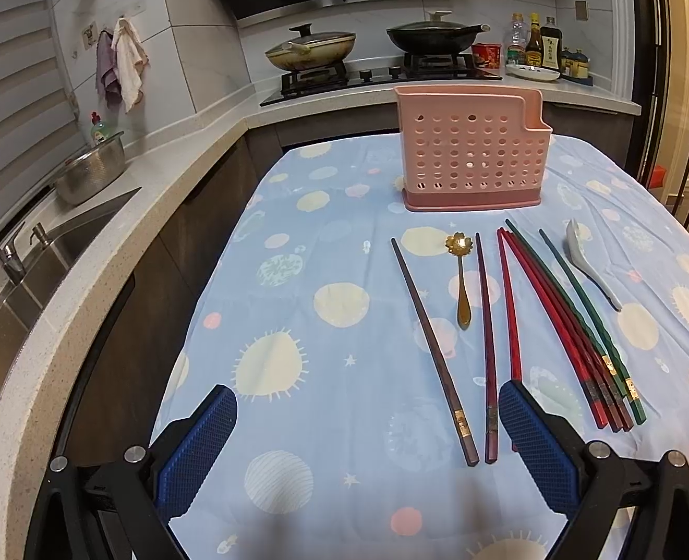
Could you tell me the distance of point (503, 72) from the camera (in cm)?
89.6

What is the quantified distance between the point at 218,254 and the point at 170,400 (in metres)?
0.464

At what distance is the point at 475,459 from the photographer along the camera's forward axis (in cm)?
16.8

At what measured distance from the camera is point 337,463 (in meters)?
0.184

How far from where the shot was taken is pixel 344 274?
314 mm

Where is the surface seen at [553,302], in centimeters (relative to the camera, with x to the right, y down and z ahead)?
(18.3, 1.8, 23.9)

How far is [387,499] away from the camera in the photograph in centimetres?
16.2

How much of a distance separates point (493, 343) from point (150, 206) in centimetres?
48.7

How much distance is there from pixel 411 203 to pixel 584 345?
25.5cm

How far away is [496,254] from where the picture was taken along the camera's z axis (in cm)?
30.0

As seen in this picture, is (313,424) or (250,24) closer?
(313,424)

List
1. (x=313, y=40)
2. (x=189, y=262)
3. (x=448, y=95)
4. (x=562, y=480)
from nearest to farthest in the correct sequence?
(x=562, y=480), (x=448, y=95), (x=189, y=262), (x=313, y=40)

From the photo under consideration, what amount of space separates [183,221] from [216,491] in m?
0.482

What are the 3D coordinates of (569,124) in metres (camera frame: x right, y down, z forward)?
(0.701, -0.505, 0.742)

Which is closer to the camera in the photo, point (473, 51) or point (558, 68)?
point (558, 68)

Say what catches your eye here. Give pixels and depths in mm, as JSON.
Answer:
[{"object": "small gold flower-bowl spoon", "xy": [462, 280], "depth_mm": 282}]

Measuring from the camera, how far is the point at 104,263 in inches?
12.75

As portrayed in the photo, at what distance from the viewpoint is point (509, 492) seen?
14.6cm
